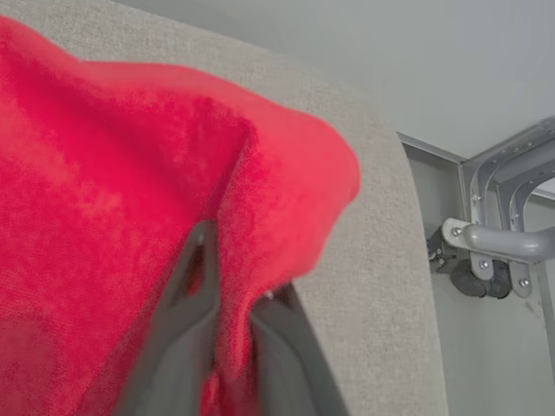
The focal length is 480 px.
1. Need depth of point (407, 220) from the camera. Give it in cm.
33.5
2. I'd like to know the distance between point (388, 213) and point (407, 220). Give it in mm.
18
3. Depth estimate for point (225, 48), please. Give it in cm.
31.6
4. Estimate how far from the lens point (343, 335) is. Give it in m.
0.265
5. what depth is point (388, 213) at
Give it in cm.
32.6
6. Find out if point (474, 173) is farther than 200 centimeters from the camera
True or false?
False.
